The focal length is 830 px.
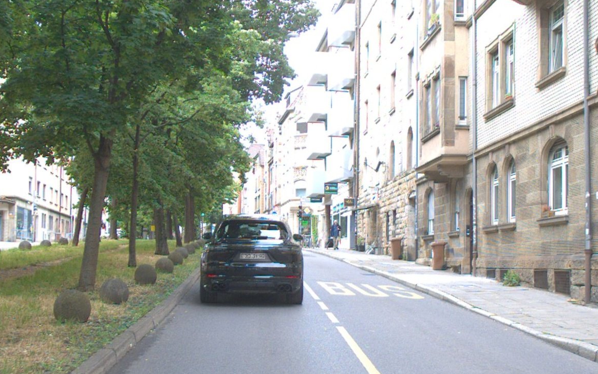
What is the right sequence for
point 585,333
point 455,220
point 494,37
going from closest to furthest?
point 585,333
point 494,37
point 455,220

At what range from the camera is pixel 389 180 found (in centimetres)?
4102

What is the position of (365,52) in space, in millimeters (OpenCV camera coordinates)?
(3964, -7584, 49532)

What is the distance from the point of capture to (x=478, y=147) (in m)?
25.1

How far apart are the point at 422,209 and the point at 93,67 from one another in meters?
18.4

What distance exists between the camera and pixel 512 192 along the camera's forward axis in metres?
22.5

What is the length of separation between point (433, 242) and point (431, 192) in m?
4.13

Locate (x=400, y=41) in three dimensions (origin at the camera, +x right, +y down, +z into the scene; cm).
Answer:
(479, -651, 3936)

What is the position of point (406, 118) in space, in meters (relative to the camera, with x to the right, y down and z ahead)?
(4.82, -2.93, 37.37)

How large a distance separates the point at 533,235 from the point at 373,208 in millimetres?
24747

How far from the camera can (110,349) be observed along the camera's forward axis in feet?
29.5

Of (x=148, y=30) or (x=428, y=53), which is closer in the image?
(x=148, y=30)

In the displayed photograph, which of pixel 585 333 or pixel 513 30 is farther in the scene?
pixel 513 30

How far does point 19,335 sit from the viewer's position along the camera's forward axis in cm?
971

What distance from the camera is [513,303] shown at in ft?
54.3

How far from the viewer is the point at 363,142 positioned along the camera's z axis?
163 feet

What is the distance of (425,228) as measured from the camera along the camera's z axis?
1270 inches

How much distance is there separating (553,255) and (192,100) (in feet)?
36.5

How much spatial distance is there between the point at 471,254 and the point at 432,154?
3.51 meters

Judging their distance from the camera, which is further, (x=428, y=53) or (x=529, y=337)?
(x=428, y=53)

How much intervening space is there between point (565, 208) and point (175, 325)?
10.3 meters

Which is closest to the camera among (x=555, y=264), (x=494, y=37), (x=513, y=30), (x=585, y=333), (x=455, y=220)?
(x=585, y=333)

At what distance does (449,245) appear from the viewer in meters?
28.4
